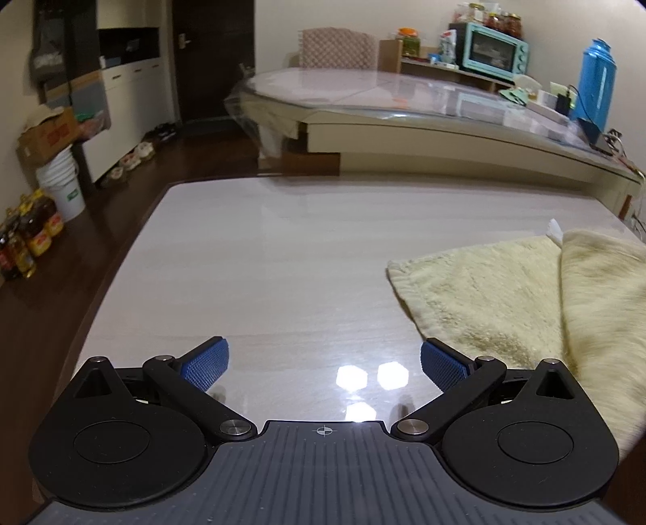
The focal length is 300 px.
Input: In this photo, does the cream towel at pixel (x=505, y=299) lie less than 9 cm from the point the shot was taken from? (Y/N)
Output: N
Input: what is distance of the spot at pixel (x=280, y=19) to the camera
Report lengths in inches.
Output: approximately 51.6 in
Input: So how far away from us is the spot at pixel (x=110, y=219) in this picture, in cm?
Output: approximately 150.1 cm
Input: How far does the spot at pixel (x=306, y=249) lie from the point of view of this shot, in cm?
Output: approximately 27.2 cm
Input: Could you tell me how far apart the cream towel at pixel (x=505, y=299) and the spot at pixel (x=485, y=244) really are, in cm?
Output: approximately 8.7 cm
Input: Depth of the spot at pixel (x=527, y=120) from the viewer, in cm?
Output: approximately 49.7 cm
